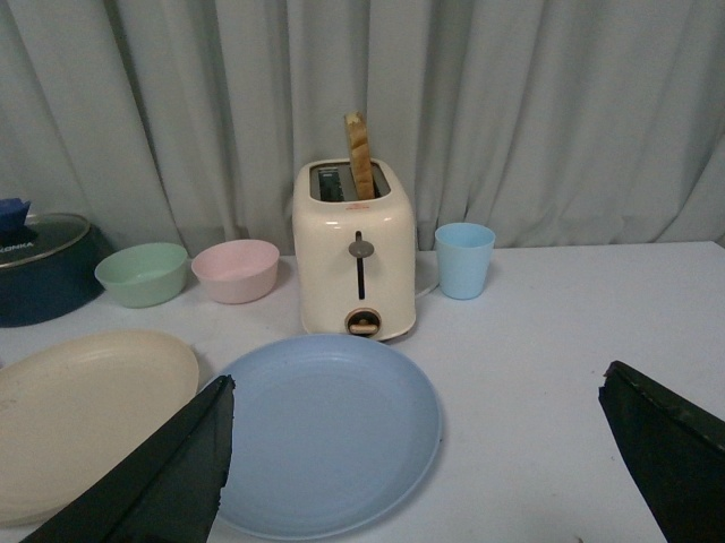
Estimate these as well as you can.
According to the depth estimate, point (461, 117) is 0.58m from the camera.
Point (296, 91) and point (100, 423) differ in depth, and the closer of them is point (100, 423).
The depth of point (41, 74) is 0.54m.
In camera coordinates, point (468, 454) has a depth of 0.39m.
